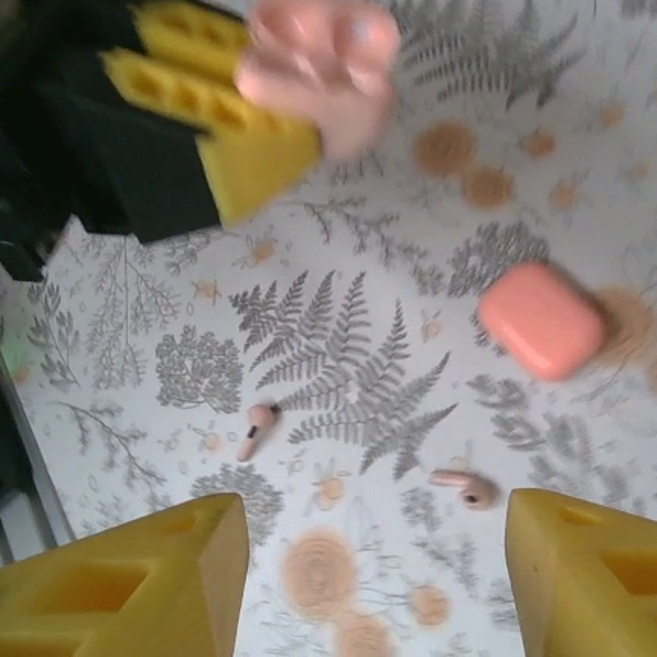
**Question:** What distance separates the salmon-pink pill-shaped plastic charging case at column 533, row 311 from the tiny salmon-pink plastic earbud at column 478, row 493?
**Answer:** roughly 3.6 in

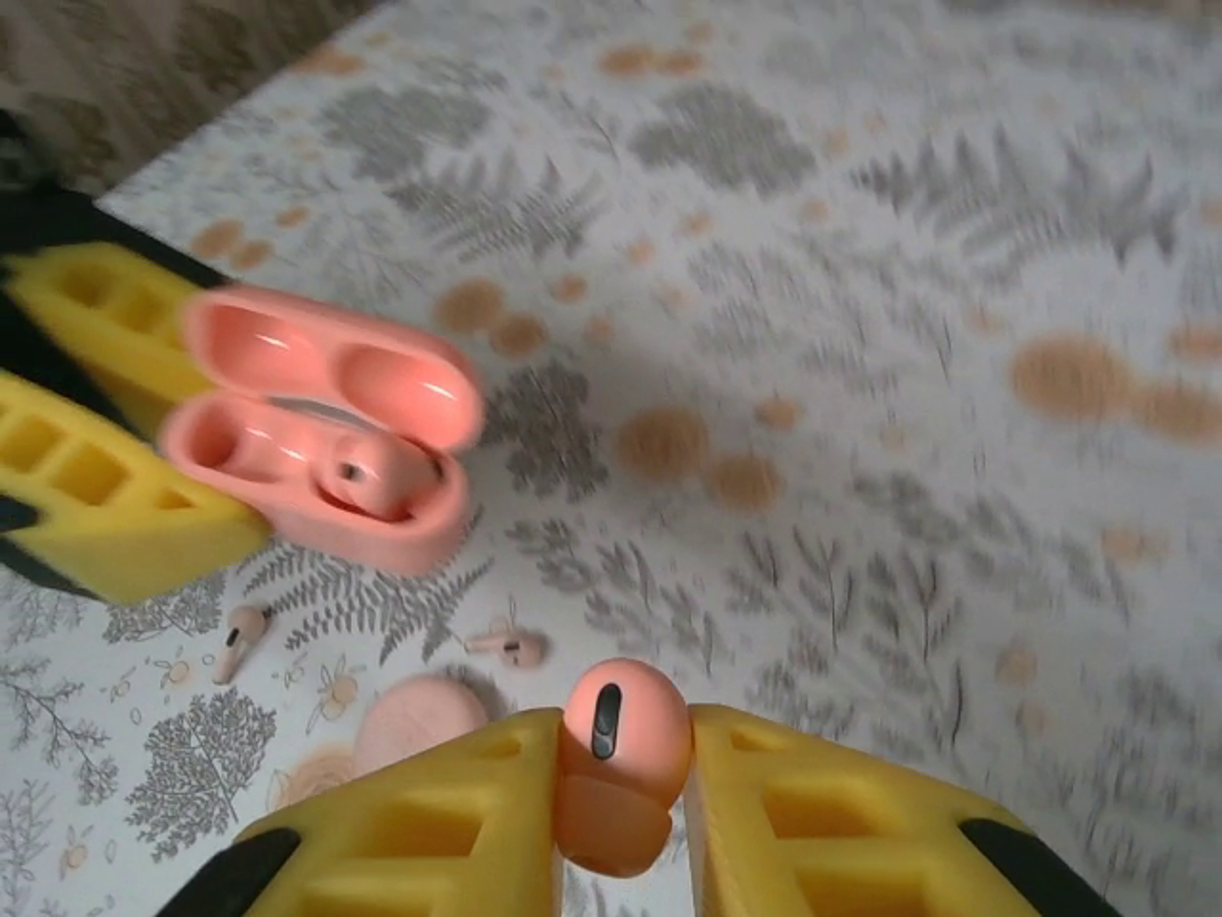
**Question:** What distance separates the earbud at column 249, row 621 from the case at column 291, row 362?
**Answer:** roughly 8.3 in

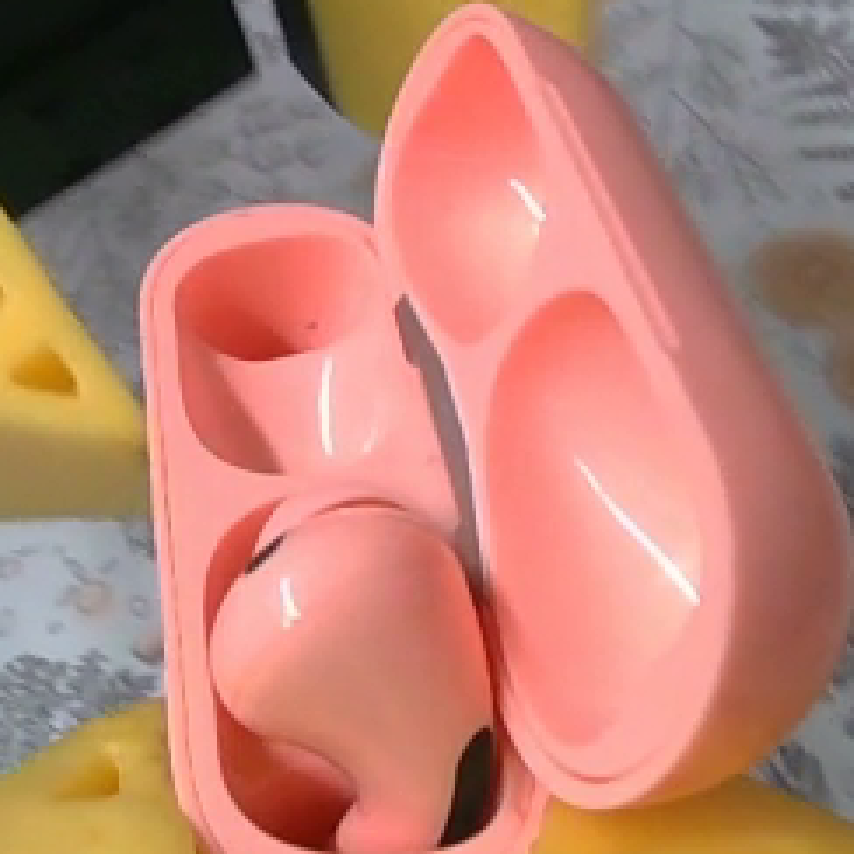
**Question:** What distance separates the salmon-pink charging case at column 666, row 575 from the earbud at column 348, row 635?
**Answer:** roughly 0.7 in

